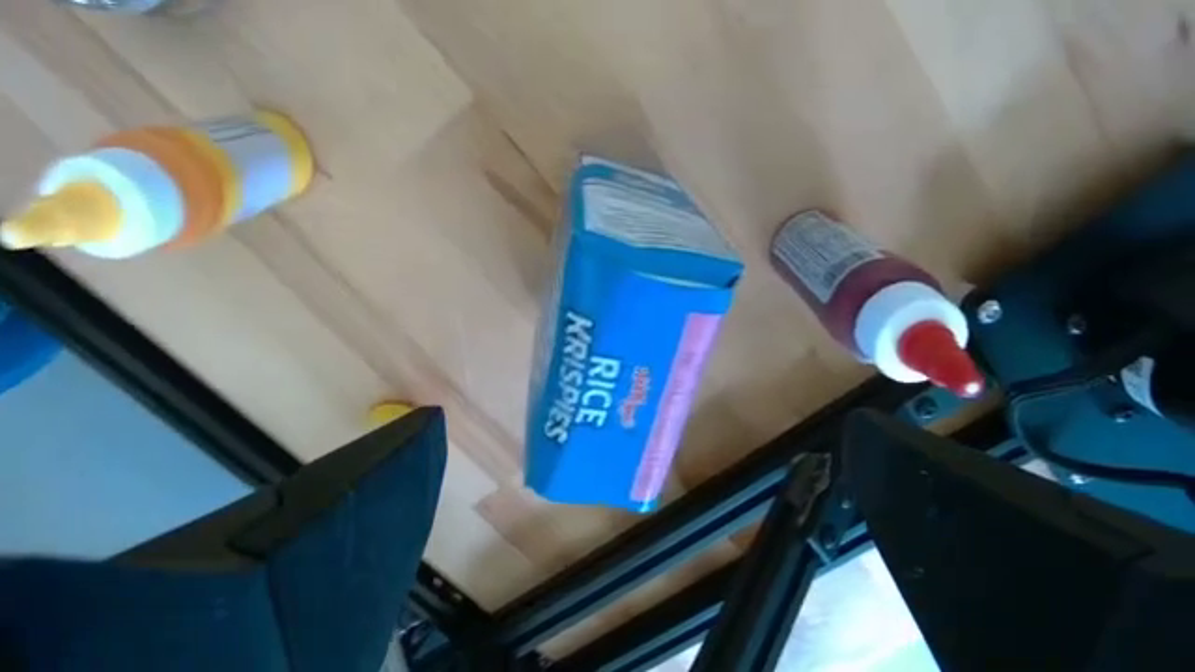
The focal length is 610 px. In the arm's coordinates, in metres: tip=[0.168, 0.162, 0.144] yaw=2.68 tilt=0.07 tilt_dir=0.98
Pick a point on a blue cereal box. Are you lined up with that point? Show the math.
Blue cereal box: pixel (648, 267)
Where the gripper would land: (643, 356)
Gap right in the picture ≈ 0.000 m
Gap up in the picture ≈ 0.019 m
Picture right, in the arm's axes = (cos(yaw), sin(yaw)) = (cos(2.68), sin(2.68)) = (-0.895, 0.445)
Picture up, in the arm's axes = (-sin(yaw), cos(yaw)) = (-0.445, -0.895)
Move = gap right · picture right + gap up · picture up = 0.000 · (-0.895, 0.445) + 0.019 · (-0.445, -0.895) = (-0.008, -0.017) m
Target = tip + move = (0.168, 0.162) + (-0.008, -0.017) = (0.160, 0.145) m
Distance to move = √((-0.008)² + (-0.017)²) = 0.019 m
Lined up (within 0.02 m)? 0.019 < 0.02, so yes
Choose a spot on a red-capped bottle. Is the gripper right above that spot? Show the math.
Red-capped bottle: pixel (878, 301)
Where the gripper would land: (643, 356)
Gap right in the picture ≈ 0.074 m
Gap up in the picture ≈ -0.005 m (measured in the arm's xy plane; from this camera angle, the point appears above the landing spot)
Picture right, in the arm's axes = (cos(yaw), sin(yaw)) = (cos(2.68), sin(2.68)) = (-0.895, 0.445)
Picture up, in the arm's axes = (-sin(yaw), cos(yaw)) = (-0.445, -0.895)
Move = gap right · picture right + gap up · picture up = 0.074 · (-0.895, 0.445) + (-0.005) · (-0.445, -0.895) = (-0.064, 0.037) m
Target = tip + move = (0.168, 0.162) + (-0.064, 0.037) = (0.104, 0.199) m
Distance to move = √((-0.064)² + 0.037²) = 0.074 m
Lined up (within 0.02 m)? 0.074 ≥ 0.02, so no
